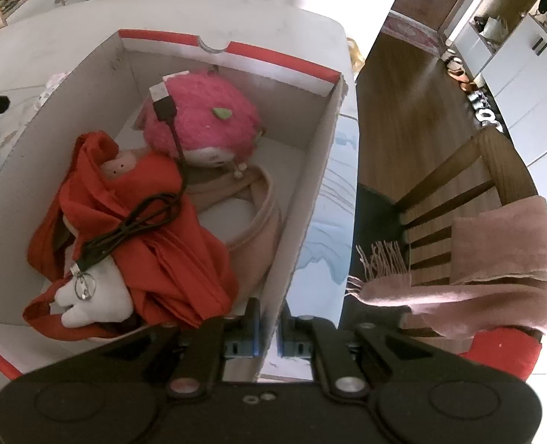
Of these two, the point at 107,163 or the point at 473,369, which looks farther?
the point at 107,163

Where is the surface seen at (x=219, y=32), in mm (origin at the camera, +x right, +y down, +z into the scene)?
(-80, -288, 349)

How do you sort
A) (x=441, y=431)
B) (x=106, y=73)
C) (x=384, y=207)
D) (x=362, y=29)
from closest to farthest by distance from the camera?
(x=441, y=431), (x=106, y=73), (x=384, y=207), (x=362, y=29)

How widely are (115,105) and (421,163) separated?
1389 millimetres

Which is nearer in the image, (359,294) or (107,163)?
(107,163)

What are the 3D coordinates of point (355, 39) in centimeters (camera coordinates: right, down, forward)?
(37.4, -84.5, 105.2)

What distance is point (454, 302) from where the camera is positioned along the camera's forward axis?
381 millimetres

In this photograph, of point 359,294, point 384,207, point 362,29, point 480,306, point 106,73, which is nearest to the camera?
point 106,73

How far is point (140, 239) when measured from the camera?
167 millimetres

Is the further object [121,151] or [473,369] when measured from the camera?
[121,151]

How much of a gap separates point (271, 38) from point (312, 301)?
14.48 inches

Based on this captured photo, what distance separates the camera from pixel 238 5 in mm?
390

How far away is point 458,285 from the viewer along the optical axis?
1.237 feet

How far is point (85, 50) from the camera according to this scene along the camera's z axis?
315mm

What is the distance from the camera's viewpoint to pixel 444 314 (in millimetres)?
399

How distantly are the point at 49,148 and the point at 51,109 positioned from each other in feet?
0.111

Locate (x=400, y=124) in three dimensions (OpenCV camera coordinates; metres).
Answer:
(0.682, -0.534, 1.346)

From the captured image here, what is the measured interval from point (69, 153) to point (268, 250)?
0.648 feet

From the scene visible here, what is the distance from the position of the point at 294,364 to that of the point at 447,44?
3.025 meters

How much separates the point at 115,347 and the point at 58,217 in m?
0.182

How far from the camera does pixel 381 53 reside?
5.343 ft

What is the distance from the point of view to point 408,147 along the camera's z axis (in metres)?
1.290

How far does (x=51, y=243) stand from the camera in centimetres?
17.5
